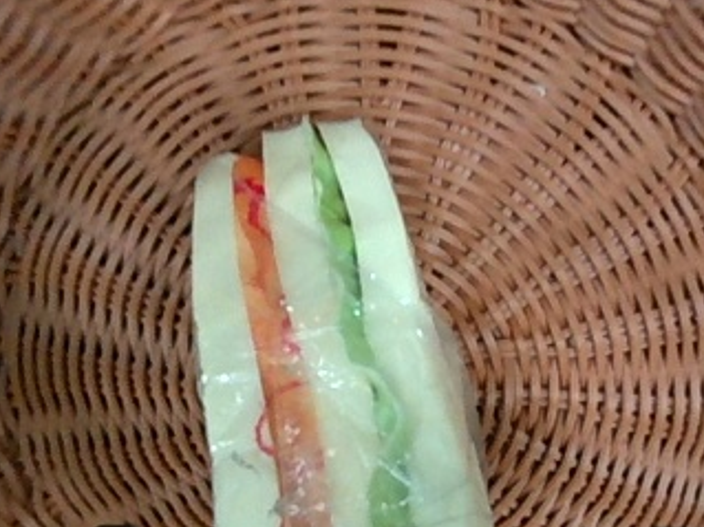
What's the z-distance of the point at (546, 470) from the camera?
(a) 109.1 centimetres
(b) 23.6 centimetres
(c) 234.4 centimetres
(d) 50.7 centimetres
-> b
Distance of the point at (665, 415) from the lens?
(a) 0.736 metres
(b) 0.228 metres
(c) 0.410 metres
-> b
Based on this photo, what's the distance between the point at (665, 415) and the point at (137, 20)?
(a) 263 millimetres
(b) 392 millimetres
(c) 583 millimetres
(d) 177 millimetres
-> d
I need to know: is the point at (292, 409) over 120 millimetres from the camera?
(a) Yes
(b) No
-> a
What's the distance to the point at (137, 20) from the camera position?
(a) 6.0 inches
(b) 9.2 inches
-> b
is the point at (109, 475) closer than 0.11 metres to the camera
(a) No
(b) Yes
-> a
